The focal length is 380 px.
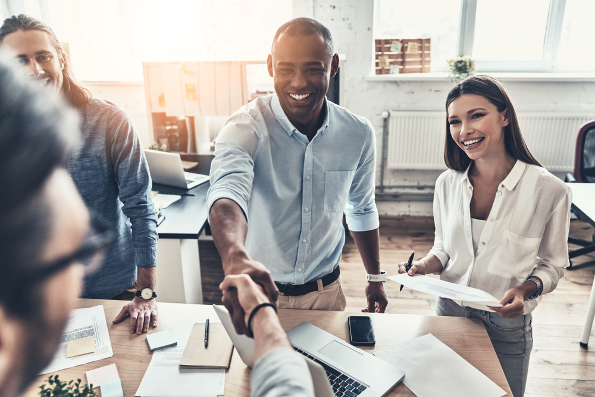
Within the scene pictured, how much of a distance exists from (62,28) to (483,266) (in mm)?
4733

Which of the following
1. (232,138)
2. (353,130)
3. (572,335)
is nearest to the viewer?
(232,138)

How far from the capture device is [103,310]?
1.16 meters

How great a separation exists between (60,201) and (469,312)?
3.98ft

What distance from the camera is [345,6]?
11.4ft

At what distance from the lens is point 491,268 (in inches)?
47.3

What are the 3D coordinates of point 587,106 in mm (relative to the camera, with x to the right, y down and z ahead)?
(2679, -852, 3502)

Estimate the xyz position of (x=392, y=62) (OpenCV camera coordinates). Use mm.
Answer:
(912, -1310, 3645)

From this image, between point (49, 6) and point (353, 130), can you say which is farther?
point (49, 6)

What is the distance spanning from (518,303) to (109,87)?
4.30 metres

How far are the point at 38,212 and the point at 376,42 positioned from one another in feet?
12.3

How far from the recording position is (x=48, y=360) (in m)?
0.33

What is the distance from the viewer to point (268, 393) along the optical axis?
0.38m

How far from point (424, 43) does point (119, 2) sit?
312 cm

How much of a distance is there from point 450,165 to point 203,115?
6.25 feet

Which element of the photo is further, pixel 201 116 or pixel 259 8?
pixel 259 8

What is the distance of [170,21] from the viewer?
12.8ft

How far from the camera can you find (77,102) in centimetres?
126

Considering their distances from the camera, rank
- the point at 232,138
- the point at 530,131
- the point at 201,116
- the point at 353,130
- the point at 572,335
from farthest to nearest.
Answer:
1. the point at 530,131
2. the point at 201,116
3. the point at 572,335
4. the point at 353,130
5. the point at 232,138

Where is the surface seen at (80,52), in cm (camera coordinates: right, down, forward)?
(-237, -160, 415)

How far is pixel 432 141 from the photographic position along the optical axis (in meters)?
3.67

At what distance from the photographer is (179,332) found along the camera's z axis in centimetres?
107

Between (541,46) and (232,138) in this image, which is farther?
(541,46)
